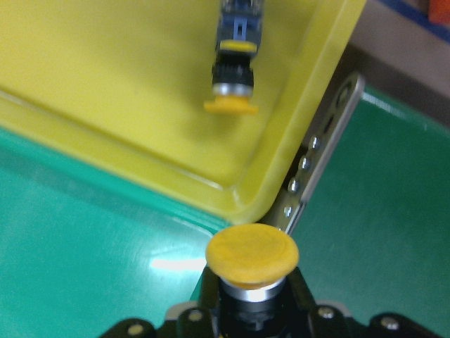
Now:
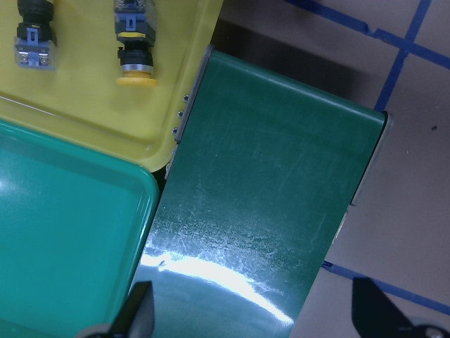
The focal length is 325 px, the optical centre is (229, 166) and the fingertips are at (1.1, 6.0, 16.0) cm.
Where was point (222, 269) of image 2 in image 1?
out of view
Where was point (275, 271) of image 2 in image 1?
out of view
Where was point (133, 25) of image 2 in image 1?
[243, 33]
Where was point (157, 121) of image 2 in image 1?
[239, 156]
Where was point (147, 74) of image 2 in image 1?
[246, 98]
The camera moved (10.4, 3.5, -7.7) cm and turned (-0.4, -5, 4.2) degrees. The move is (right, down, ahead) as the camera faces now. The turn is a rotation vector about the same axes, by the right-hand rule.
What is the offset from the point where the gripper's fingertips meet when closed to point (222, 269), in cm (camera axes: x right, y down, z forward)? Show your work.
Same point in image 1: out of view, so can't triangulate
Estimated depth ≈ 28.6 cm
Right of the camera = (x - centre x) · depth / focal length = (222 - 229) · 28.6 / 325 = -0.6 cm
Down from the camera = (y - centre y) · depth / focal length = (269 - 166) · 28.6 / 325 = 9.1 cm
From the fingertips = (right, down, depth) - fingertips = (-0.6, 9.1, 28.6) - (1.1, 6.0, 16.0) = (-1.7, 3.1, 12.6) cm
Between the fingers? no
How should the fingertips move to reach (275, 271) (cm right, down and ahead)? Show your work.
Same point in image 1: out of view, so can't triangulate
Estimated depth ≈ 28.5 cm
Right of the camera = (x - centre x) · depth / focal length = (275 - 229) · 28.5 / 325 = 4.0 cm
Down from the camera = (y - centre y) · depth / focal length = (271 - 166) · 28.5 / 325 = 9.2 cm
From the fingertips = (right, down, depth) - fingertips = (4.0, 9.2, 28.5) - (1.1, 6.0, 16.0) = (2.9, 3.2, 12.5) cm
Between the fingers? no
